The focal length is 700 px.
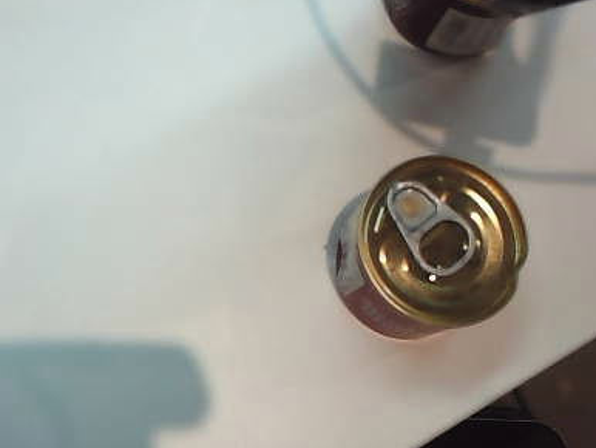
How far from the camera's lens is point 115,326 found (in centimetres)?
22.9

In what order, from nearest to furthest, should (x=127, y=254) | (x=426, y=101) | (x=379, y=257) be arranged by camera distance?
(x=379, y=257) → (x=127, y=254) → (x=426, y=101)

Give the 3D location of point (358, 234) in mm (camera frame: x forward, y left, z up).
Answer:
(216, -19, -3)

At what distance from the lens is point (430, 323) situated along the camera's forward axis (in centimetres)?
21.1

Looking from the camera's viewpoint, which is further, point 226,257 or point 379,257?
point 226,257

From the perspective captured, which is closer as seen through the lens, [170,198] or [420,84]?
[170,198]

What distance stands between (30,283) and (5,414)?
0.04 metres

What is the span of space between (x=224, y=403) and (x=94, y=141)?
0.333 feet

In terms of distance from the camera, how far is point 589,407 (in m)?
1.10

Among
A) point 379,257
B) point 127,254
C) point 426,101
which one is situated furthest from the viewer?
point 426,101

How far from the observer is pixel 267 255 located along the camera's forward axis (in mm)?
245

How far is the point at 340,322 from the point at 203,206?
6.3 cm

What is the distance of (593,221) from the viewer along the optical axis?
0.27 meters

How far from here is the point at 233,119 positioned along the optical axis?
0.843 ft

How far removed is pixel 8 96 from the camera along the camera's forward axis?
245 mm

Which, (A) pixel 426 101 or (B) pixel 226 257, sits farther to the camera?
(A) pixel 426 101

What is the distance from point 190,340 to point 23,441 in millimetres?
61

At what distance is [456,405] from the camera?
24.1 centimetres

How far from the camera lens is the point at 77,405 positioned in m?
0.22

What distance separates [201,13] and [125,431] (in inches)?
6.03

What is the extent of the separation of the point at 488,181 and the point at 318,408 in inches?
3.63

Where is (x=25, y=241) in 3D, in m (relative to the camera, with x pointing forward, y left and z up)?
(0.232, 0.091, -0.006)

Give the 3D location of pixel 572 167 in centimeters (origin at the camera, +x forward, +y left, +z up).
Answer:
(27.4, -10.4, 2.1)
